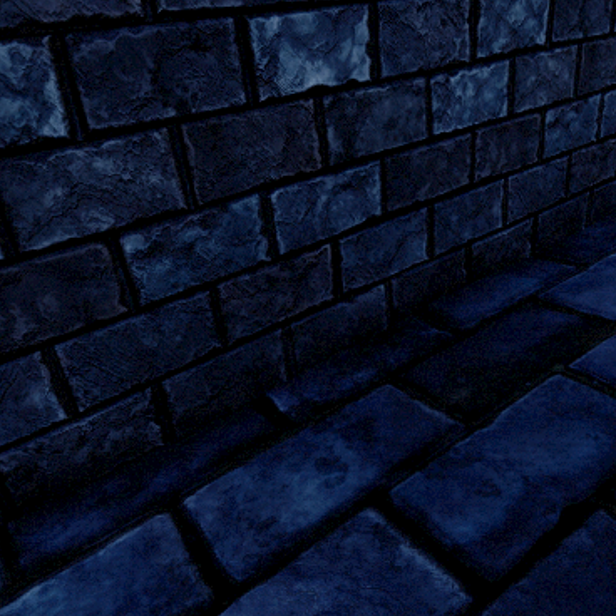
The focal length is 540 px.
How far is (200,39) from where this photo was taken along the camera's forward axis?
109 cm

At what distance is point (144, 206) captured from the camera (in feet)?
3.72

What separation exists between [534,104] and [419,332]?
874mm

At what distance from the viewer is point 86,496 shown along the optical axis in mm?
1223

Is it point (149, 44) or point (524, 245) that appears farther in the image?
point (524, 245)

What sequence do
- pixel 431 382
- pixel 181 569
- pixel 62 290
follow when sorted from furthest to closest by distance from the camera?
pixel 431 382 → pixel 62 290 → pixel 181 569

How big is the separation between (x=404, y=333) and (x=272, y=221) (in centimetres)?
59

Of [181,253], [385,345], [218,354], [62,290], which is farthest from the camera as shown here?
[385,345]

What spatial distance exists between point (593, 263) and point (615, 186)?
0.56 meters

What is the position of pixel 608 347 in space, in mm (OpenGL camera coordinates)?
(832, -108, -1481)

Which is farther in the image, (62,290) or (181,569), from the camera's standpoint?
(62,290)

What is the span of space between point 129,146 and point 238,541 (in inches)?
31.7

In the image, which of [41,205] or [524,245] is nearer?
[41,205]

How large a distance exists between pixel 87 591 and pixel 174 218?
29.4 inches

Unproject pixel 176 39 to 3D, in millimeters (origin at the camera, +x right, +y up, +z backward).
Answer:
(-262, 537, -1064)

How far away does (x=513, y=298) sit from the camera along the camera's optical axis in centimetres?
179

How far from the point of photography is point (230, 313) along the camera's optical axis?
1342mm

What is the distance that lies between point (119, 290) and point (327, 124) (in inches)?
25.3

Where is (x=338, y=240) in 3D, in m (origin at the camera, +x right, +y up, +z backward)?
(0.09, 0.19, -1.47)

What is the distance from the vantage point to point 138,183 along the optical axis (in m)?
1.11

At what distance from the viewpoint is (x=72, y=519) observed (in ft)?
3.83

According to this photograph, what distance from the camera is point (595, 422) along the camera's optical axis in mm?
1209

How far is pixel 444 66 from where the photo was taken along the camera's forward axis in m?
1.50
